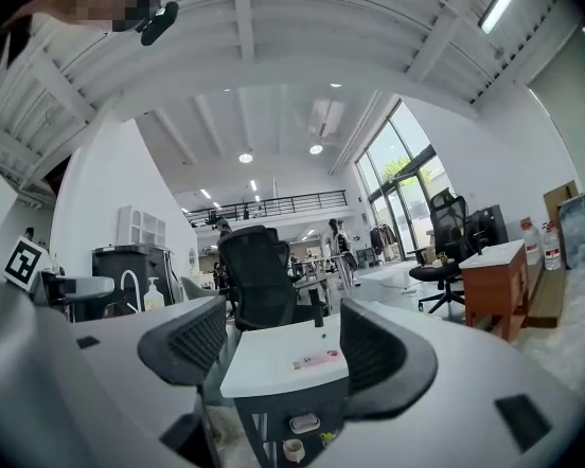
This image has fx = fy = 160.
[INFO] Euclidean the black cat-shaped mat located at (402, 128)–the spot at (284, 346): no black cat-shaped mat visible
[INFO] the bottle located at (314, 360) z distance from camera: 0.42 meters
[INFO] depth separation the spot at (307, 338) to the spot at (156, 145): 3.91 meters
